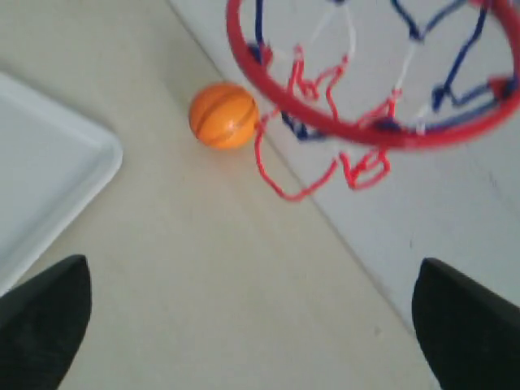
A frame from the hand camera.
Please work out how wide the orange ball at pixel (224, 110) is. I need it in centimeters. Maybe 5.8 cm.
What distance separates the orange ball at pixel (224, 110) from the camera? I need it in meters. About 0.323 m from the camera.
